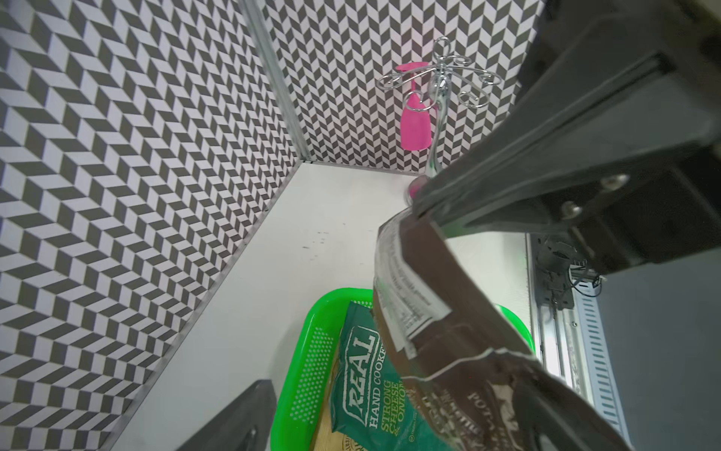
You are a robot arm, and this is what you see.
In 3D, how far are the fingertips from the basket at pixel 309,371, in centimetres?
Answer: 36.6 centimetres.
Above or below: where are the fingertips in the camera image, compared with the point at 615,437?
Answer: Above.
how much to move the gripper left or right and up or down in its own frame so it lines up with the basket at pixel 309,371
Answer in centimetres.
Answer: Left by 11.4 centimetres, then down by 27.6 centimetres.
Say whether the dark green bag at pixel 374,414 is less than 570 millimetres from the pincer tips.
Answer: Yes.
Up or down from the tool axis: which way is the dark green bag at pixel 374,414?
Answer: Down.
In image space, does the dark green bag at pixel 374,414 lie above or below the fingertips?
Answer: Below.
